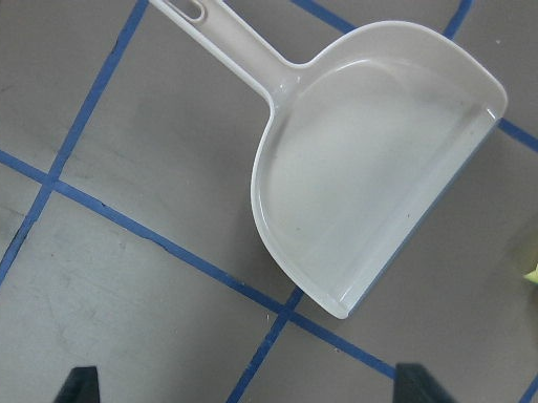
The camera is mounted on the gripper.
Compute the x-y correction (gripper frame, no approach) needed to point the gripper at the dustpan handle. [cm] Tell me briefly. The move is 1.0 centimeters left and 15.5 centimeters up.
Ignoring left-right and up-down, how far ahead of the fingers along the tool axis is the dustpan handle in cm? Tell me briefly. That'd be 24.0 centimeters.
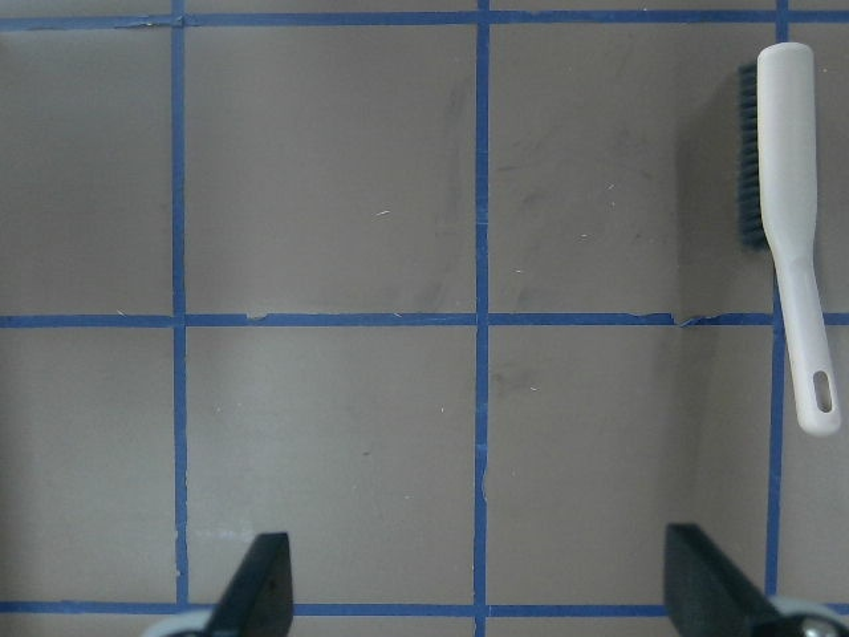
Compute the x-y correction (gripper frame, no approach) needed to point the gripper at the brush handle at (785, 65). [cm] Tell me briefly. The move is 23.8 centimeters right and 20.8 centimeters up.
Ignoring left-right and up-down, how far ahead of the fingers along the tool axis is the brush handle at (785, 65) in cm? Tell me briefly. That'd be 29.7 centimeters.
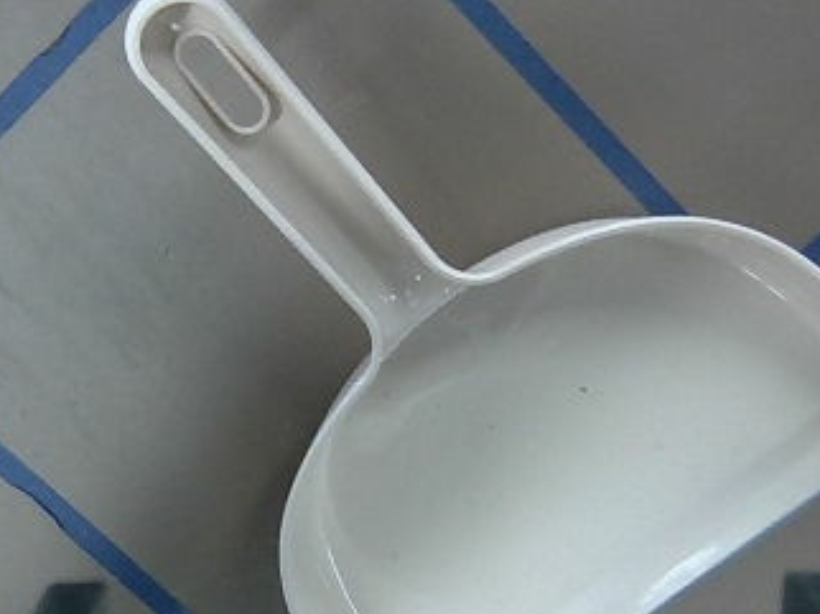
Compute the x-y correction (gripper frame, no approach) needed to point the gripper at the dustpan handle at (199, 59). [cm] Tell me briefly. The move is 7.2 centimeters left and 6.7 centimeters up.
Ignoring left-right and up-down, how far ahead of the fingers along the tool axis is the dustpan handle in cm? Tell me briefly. That'd be 26.5 centimeters.
